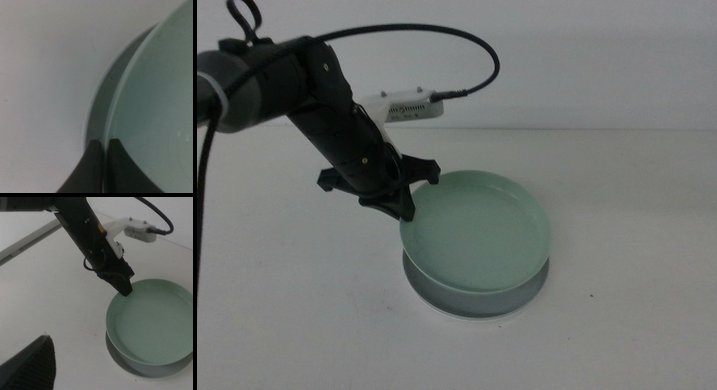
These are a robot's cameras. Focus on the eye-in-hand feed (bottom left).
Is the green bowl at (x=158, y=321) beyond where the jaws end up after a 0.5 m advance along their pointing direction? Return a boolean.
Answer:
false
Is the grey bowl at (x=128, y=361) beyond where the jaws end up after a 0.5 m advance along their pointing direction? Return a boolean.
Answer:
false
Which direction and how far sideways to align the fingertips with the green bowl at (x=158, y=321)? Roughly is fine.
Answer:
right by 7 cm
